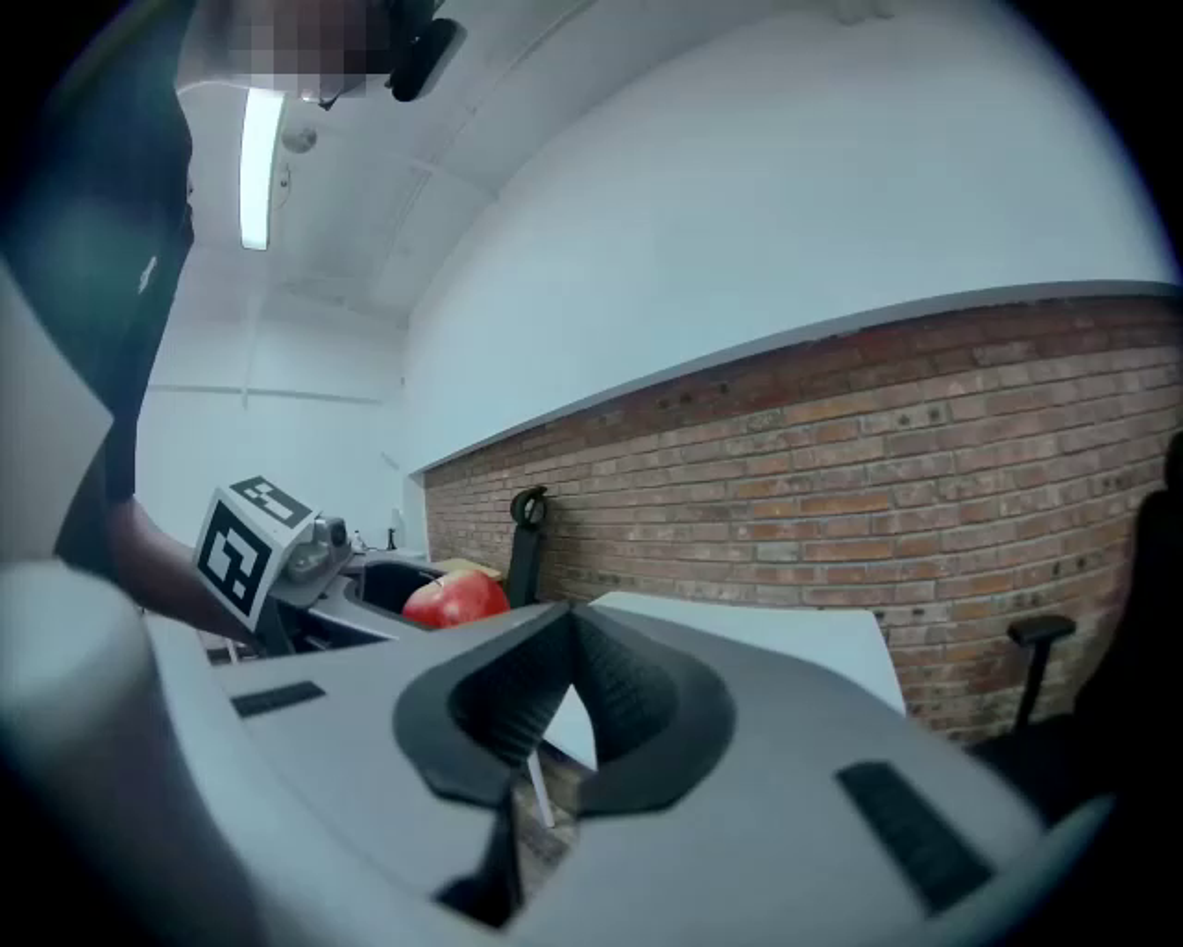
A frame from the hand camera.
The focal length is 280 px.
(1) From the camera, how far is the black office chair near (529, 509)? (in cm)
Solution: 107.2 cm.
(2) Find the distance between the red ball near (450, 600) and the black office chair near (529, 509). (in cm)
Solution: 92.4 cm.
